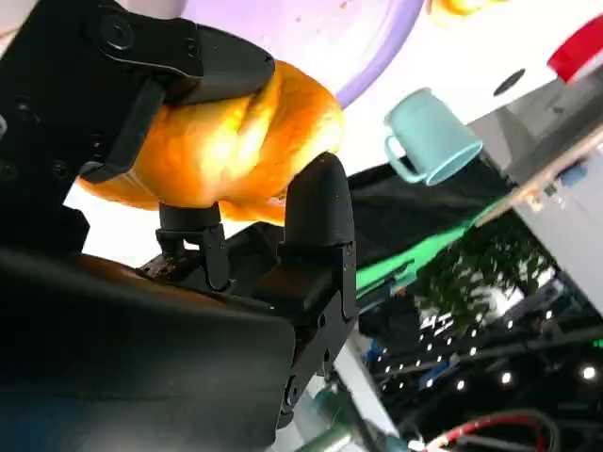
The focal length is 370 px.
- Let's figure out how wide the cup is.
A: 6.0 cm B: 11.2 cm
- B
